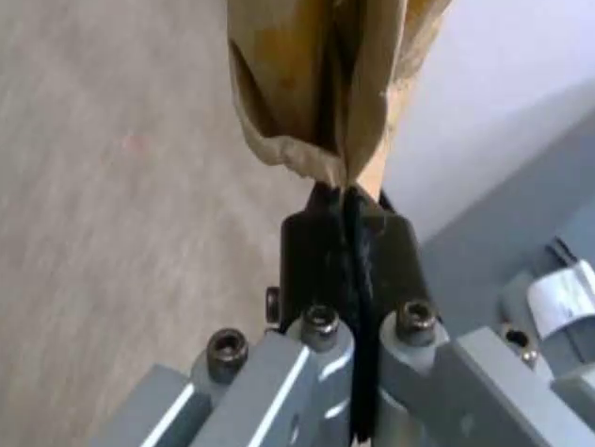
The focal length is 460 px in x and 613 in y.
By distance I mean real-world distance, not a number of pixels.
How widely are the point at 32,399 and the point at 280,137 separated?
0.226m

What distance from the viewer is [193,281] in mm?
438

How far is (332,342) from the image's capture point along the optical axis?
0.094 metres

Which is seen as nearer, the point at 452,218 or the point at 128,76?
the point at 128,76

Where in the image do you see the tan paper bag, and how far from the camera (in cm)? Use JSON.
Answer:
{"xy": [350, 6], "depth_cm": 11.4}

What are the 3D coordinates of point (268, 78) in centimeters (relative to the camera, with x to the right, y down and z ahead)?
(-0.8, -2.9, 12.2)

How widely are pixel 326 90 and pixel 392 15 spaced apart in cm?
2.8

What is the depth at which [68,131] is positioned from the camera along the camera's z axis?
1.254 ft

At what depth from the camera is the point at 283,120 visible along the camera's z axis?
0.425 ft

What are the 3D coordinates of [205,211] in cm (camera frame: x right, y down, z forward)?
(-10.1, -1.0, 50.6)

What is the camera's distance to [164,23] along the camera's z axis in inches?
24.01

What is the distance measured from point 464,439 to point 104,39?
496 millimetres

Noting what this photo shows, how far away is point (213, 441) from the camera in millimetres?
69

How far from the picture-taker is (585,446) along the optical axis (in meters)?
0.063

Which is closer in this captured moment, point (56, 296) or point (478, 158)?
point (56, 296)

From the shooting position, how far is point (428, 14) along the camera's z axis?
11.5 centimetres

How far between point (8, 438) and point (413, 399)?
0.249 m

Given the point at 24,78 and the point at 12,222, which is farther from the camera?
the point at 24,78
